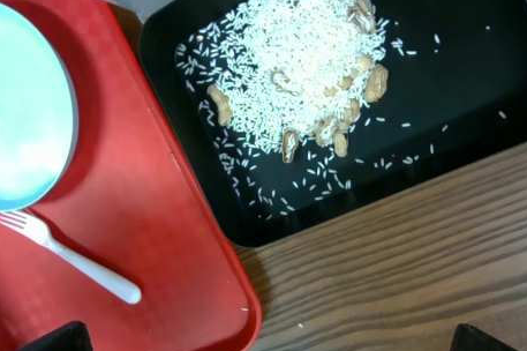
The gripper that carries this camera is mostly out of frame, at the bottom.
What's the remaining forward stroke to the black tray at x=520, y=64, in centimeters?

20.6

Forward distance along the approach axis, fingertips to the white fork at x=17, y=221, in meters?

0.252

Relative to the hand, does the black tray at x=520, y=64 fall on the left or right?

right

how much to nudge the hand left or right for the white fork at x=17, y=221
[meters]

0.250 to the left

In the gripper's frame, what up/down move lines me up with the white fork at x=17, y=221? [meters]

0.097 down

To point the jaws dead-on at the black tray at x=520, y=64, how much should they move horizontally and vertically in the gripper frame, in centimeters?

17.5 to the right and 5.2 up

